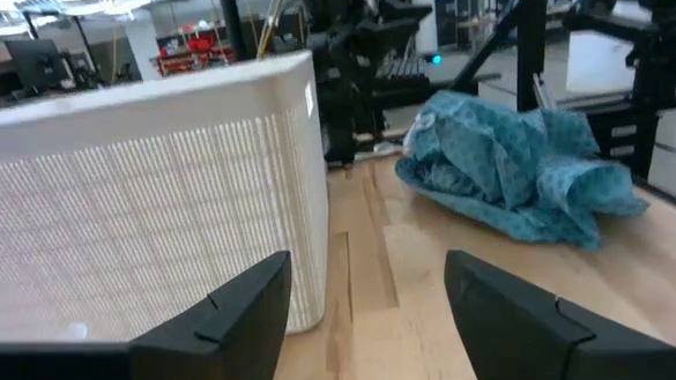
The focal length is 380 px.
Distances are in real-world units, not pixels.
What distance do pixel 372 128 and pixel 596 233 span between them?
526 millimetres

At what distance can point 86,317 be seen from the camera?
30.4 centimetres

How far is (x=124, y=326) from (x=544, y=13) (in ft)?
2.52

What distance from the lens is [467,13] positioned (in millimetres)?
4615

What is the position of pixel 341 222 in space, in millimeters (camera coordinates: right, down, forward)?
(5, 45, 516)

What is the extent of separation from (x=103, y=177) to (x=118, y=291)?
0.10 meters

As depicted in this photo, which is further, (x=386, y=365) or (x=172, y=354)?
(x=386, y=365)

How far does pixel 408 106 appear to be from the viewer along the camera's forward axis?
1164 mm

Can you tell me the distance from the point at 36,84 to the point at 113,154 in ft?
15.79

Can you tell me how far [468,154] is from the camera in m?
0.44

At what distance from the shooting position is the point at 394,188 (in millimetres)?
593

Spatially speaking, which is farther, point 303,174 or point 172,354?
point 303,174

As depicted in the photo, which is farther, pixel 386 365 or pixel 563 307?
pixel 386 365

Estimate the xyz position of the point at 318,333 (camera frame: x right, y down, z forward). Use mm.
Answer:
(-17, 126, 326)

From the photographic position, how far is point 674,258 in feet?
1.12

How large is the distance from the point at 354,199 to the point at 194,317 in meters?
0.52

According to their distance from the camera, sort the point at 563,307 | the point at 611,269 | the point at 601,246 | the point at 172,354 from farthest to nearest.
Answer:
the point at 601,246
the point at 611,269
the point at 563,307
the point at 172,354

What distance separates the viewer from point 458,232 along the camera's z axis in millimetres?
441

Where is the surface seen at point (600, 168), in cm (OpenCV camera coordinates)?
(24.8, -2.1, 35.2)

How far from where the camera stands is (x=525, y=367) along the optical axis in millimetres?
68

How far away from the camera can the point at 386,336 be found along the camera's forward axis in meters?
0.31

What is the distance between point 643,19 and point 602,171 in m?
0.61

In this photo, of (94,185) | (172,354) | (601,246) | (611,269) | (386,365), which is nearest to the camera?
(172,354)
